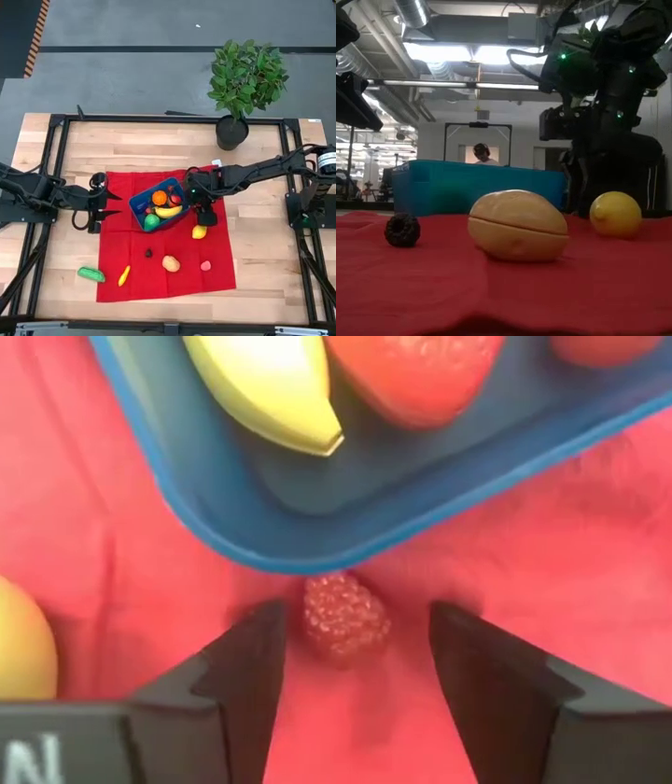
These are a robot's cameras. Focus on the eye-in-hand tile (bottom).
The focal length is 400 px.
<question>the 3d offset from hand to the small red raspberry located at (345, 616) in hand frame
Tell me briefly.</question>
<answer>The small red raspberry located at (345, 616) is 0.001 meters left, 0.001 meters up and 0.003 meters forward.</answer>
